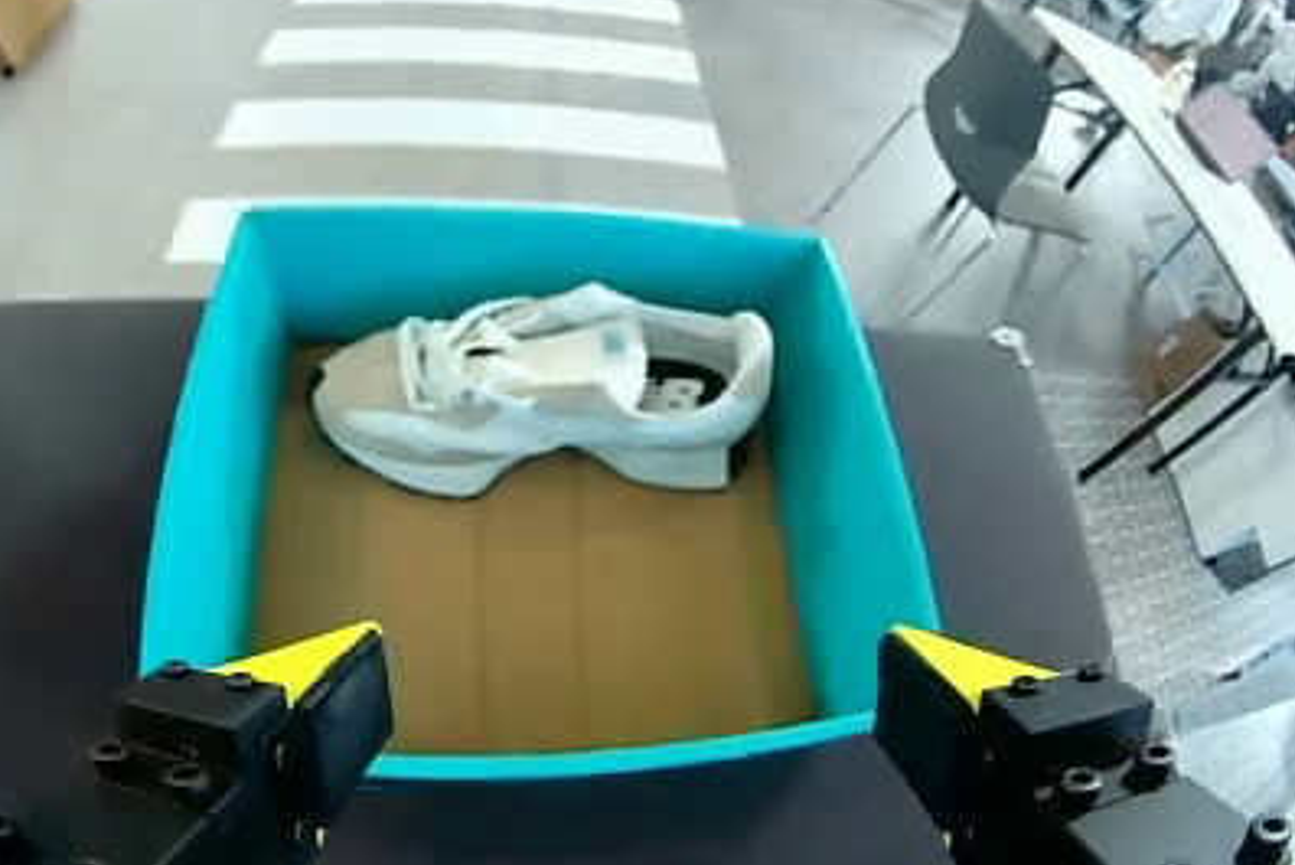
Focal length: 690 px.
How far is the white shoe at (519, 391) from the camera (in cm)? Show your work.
True size ≈ 27.2 cm
Edge pixels: (314, 399), (767, 382)
Apparent size = √((767 - 314)² + (399 - 382)²) = 453 px
Distance from the camera = focal length × true size / apparent size = 690 × 27.2 / 453 = 41.4 cm
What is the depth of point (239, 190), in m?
1.535
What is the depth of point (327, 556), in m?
0.393
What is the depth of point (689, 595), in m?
0.431
